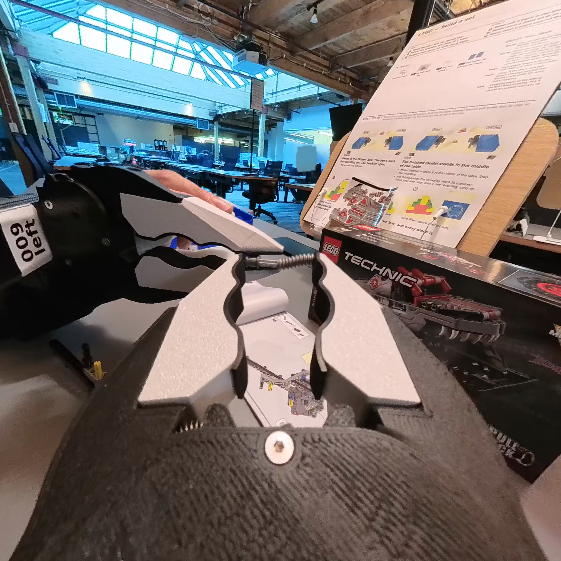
pixel 27,376 observed depth	236 mm.
depth of pixel 555,361	170 mm.
farther of pixel 389,30 and pixel 446,24	Pixel 389,30.
depth order pixel 457,306 vs pixel 221,168 - farther	Pixel 221,168.
pixel 5,162 range from camera	4303 mm.
pixel 27,376 → pixel 457,306 length	405 mm.
